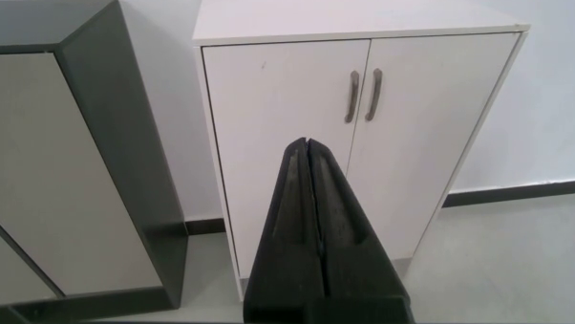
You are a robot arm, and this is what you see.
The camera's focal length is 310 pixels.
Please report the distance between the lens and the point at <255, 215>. I'd say 27.1 inches.
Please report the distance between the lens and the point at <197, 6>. I'd say 25.9 inches.
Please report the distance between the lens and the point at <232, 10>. I'd say 21.4 inches.
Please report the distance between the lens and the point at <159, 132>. I'd say 32.8 inches.
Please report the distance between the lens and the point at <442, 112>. I'd say 23.3 inches.
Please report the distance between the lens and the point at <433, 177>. I'd say 27.8 inches.
